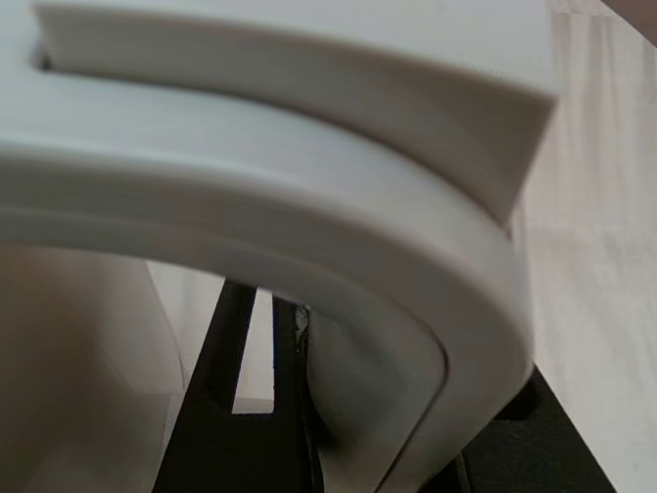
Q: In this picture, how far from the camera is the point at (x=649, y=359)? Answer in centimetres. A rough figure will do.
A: 24 cm
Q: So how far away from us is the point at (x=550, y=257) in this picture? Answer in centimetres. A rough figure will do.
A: 26 cm
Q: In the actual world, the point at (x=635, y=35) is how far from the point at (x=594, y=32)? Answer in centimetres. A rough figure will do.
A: 2 cm
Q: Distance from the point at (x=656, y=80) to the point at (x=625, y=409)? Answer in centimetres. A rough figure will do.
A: 16 cm
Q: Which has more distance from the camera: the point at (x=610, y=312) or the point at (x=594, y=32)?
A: The point at (x=594, y=32)
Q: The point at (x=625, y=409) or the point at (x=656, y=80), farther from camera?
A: The point at (x=656, y=80)
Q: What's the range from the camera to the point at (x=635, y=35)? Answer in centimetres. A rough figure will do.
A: 31 cm
